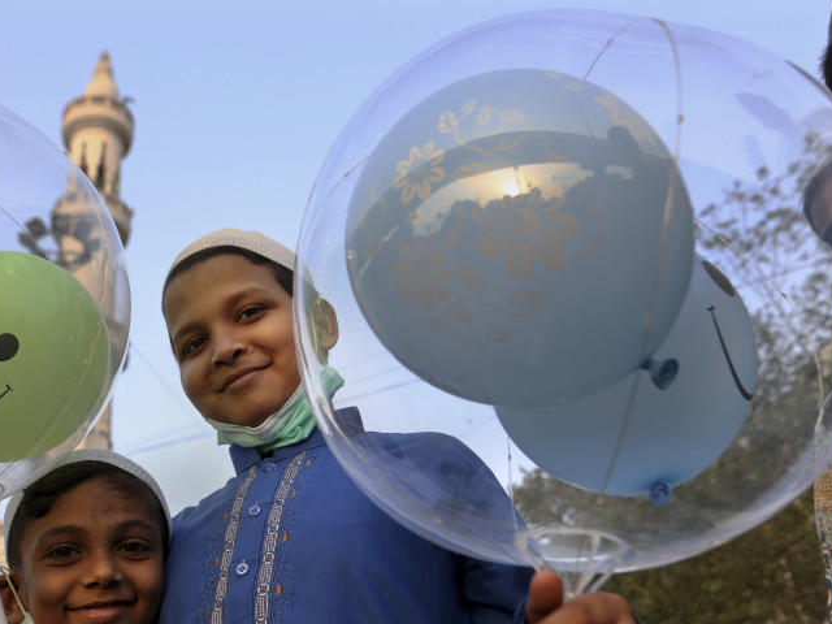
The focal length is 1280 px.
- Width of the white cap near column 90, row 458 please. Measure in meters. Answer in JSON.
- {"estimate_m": 0.16}
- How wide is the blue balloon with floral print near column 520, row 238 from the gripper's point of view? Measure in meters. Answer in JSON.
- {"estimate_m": 0.24}
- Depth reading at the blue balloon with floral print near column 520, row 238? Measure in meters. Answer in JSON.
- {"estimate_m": 0.90}
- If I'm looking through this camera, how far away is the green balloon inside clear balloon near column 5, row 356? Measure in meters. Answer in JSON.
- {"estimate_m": 1.18}
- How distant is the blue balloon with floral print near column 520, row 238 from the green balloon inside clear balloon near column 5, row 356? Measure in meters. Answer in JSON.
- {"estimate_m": 0.51}
